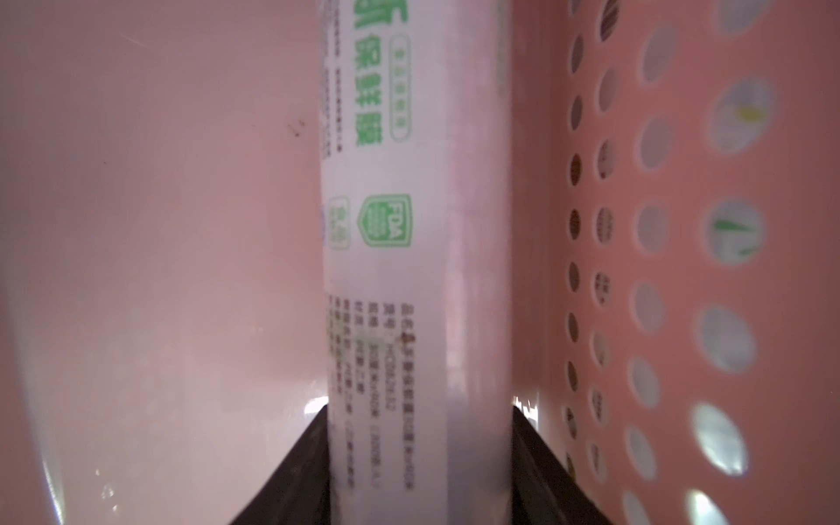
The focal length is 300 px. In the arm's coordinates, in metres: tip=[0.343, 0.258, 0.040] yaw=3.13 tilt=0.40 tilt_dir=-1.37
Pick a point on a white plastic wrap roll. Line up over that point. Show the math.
White plastic wrap roll: at (409, 92)
Spot straight below the gripper: (422, 383)
Error right in the image ~ 0.000 m
Error up in the image ~ 0.087 m
Image right, in the arm's axes = (cos(yaw), sin(yaw)) = (cos(3.13), sin(3.13)) = (-1.000, 0.012)
Image up, in the arm's axes = (-sin(yaw), cos(yaw)) = (-0.012, -1.000)
Move = error right * image right + error up * image up = 0.000 * (-1.000, 0.012) + 0.087 * (-0.012, -1.000) = (-0.001, -0.087) m
Goal = tip + move = (0.343, 0.258) + (-0.001, -0.087) = (0.342, 0.171) m
Length of the move = sqrt((-0.001)**2 + (-0.087)**2) = 0.087 m
Lined up before the move (within 0.02 m)? 0.087 >= 0.02, so no
